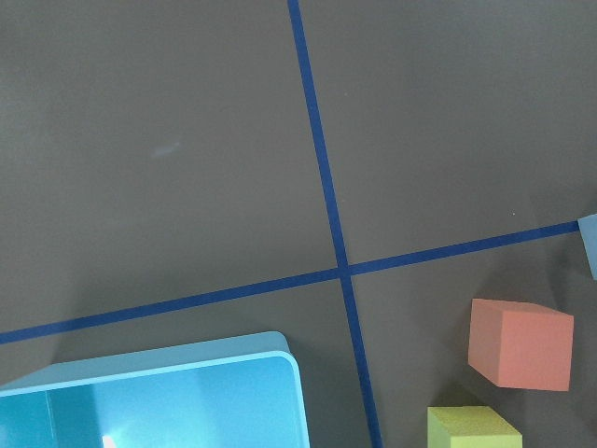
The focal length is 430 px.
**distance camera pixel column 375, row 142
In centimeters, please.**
around 40.9 cm

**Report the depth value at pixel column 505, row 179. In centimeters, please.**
around 41.3 cm

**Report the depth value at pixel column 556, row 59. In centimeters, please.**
around 41.4 cm

